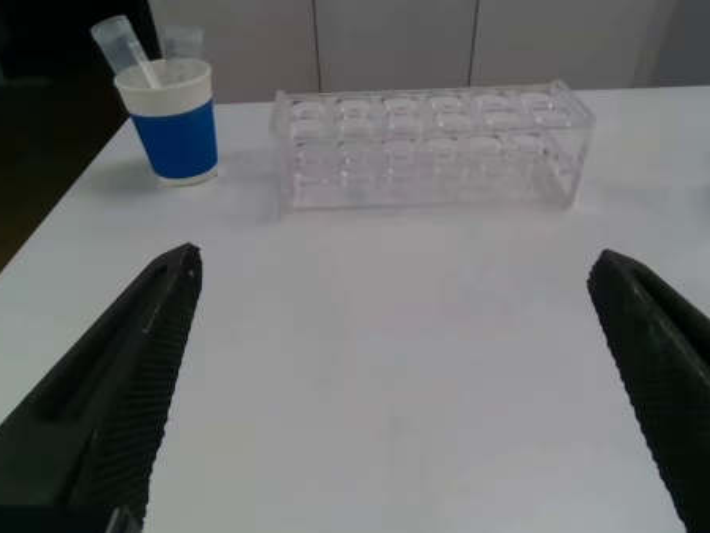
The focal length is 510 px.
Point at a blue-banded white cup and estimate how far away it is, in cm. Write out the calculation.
Position in the image: (169, 109)
Edges: (161, 60), (171, 183)
Apparent size = √((171 − 161)² + (183 − 60)²) = 123 px
Actual size ≈ 10.5 cm
Depth = focal length × actual size ÷ apparent size = 510 × 10.5 ÷ 123 = 43.5 cm
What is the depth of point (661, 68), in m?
1.232
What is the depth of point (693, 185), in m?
0.426
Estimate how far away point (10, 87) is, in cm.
291.9
